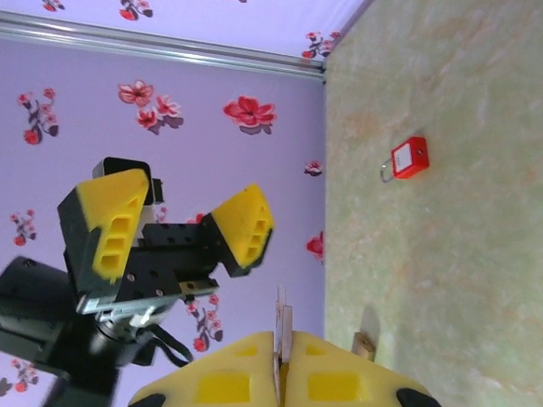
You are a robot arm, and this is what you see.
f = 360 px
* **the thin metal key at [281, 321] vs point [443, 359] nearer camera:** The thin metal key at [281, 321].
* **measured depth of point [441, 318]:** 39.3 cm.
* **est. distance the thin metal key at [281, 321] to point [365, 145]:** 52.7 cm.
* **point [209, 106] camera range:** 79.3 cm.
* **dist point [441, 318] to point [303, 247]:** 43.5 cm.
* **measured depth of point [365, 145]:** 58.1 cm.
